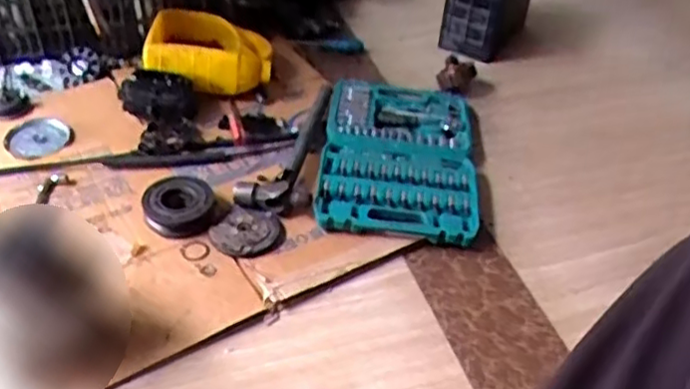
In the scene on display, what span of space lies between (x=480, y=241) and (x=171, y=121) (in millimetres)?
545

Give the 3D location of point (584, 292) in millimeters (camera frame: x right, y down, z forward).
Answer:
(348, 142, 966)

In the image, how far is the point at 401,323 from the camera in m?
0.891

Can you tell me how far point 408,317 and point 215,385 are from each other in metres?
0.266

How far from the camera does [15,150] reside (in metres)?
1.088

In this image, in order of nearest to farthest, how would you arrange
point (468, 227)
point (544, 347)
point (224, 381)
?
point (224, 381) < point (544, 347) < point (468, 227)

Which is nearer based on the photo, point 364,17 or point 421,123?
point 421,123

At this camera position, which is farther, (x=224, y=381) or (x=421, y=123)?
(x=421, y=123)

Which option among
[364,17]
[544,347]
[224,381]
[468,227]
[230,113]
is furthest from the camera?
[364,17]

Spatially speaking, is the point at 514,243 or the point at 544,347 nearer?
the point at 544,347

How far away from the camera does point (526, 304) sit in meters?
0.939

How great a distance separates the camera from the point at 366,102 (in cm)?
114.8

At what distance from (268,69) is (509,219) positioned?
48.6 cm

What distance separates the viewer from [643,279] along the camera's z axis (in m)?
0.417

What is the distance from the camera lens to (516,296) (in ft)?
3.117

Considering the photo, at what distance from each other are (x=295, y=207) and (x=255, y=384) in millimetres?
277

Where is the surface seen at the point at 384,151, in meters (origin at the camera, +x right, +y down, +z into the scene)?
(0.063, -0.070, 1.071)

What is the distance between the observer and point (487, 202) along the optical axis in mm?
1089

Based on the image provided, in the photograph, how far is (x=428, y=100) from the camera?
1.168m

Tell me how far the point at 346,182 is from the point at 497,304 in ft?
0.947

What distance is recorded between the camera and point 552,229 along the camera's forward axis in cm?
110.5

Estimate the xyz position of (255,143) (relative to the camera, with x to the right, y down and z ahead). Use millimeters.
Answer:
(-150, -86, 1118)
